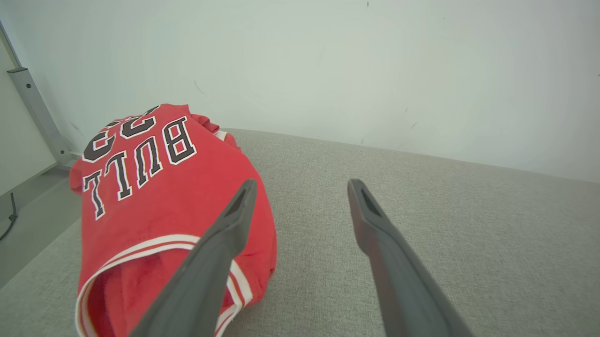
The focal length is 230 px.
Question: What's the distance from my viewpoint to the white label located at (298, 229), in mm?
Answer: I'd need a view that shows the white label, and this one doesn't.

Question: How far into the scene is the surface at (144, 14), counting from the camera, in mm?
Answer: about 515mm

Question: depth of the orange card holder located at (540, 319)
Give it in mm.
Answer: I can't find the orange card holder in this picture.

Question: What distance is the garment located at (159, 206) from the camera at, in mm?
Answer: about 180mm

